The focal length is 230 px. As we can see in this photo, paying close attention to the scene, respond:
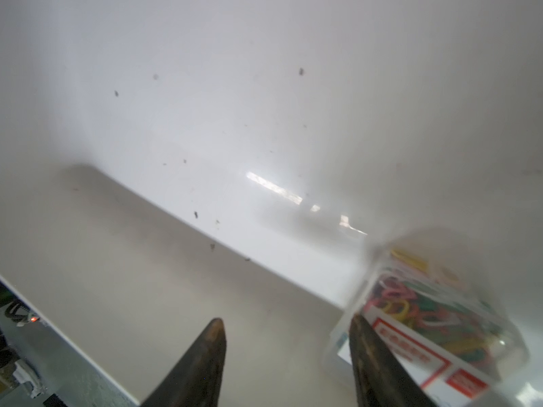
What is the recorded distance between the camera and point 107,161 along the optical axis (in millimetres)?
178

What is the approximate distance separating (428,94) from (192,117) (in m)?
0.108

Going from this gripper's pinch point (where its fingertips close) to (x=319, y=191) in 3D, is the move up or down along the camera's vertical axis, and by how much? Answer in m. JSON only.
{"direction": "up", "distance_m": 0.056}

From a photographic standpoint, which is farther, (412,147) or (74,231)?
(74,231)

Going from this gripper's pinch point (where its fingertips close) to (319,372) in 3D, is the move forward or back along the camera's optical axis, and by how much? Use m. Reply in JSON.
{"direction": "forward", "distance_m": 0.027}

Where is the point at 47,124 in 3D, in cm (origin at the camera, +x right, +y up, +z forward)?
(-16.4, 5.4, 18.0)

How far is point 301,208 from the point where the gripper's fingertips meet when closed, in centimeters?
5.2

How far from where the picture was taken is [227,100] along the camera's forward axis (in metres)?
0.110

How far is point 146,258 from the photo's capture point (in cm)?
16.3

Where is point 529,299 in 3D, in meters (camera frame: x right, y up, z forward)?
(0.102, -0.036, 0.083)

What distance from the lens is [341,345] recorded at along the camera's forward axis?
0.338 ft

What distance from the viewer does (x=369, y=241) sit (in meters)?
0.104

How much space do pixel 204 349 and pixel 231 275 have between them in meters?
0.073

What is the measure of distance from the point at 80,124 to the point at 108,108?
40 mm

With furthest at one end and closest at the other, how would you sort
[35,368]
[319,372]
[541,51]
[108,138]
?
[35,368] → [108,138] → [319,372] → [541,51]

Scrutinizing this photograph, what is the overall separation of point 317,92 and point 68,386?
0.767 meters

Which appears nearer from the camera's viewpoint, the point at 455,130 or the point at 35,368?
the point at 455,130

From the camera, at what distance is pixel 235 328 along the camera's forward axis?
136 mm

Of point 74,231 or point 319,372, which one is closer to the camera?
point 319,372

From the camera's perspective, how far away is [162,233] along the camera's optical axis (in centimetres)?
16.9

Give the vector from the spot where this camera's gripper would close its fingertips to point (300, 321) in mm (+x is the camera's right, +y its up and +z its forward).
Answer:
(10, -14, 38)

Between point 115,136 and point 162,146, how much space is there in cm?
4.5

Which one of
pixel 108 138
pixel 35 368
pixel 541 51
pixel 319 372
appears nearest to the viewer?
pixel 541 51

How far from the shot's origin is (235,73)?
0.104 metres

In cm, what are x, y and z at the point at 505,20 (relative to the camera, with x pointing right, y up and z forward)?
(6.8, 5.0, 6.2)

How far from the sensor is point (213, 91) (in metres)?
0.112

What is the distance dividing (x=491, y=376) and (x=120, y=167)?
0.739ft
